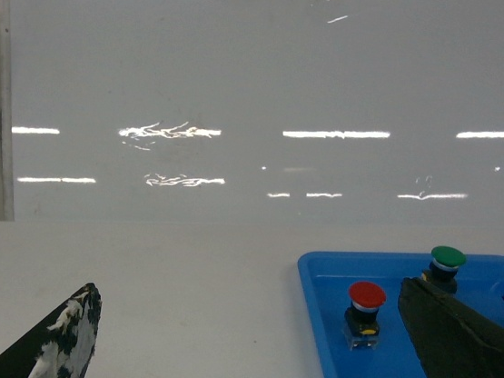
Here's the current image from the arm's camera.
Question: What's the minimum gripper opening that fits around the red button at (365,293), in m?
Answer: 0.038 m

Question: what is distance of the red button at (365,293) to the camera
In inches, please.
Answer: 15.6 in

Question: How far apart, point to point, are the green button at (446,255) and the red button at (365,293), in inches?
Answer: 5.6 in

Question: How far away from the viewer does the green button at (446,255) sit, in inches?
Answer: 17.9 in

